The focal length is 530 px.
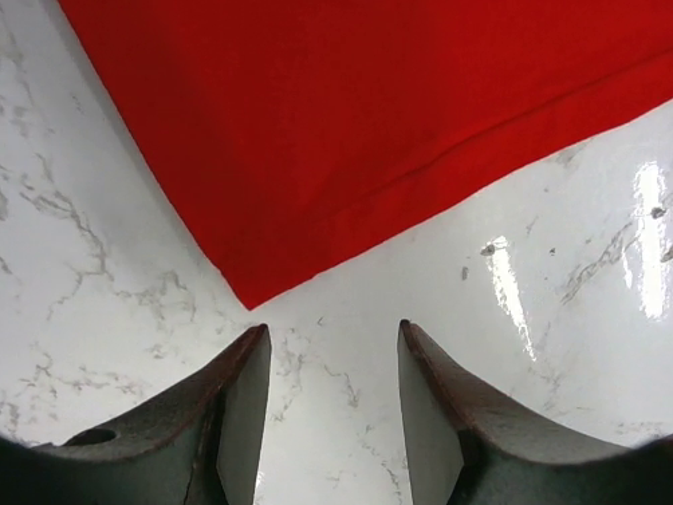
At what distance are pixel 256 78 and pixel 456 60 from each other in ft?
0.187

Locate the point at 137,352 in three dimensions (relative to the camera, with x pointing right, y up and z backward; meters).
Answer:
(-0.069, -0.035, -0.180)

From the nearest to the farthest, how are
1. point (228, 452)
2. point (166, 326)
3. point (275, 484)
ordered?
point (228, 452), point (166, 326), point (275, 484)

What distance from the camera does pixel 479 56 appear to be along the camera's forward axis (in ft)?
0.500

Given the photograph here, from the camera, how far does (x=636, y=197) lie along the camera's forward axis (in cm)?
19.5

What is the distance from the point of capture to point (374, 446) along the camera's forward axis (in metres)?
0.236

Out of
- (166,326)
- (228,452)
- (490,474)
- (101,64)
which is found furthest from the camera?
(166,326)

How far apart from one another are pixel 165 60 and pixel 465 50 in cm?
8.2

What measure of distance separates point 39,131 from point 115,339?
0.236ft

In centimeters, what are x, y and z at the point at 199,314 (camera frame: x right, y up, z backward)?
(-4.7, -2.1, -17.8)

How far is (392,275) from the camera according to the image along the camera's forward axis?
18.8cm

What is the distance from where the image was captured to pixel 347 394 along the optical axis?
215 millimetres

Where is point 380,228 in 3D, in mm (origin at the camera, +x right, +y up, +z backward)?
(14, 8, -173)

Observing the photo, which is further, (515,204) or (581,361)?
(581,361)

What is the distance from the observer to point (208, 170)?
0.496 feet

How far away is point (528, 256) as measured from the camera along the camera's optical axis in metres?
0.198

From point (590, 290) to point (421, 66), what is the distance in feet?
0.406

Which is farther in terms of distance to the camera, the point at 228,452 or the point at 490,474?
the point at 228,452

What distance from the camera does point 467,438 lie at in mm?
73

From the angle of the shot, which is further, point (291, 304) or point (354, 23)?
point (291, 304)

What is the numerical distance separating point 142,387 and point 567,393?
192 millimetres

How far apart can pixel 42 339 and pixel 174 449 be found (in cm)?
12.8

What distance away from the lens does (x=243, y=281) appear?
172mm
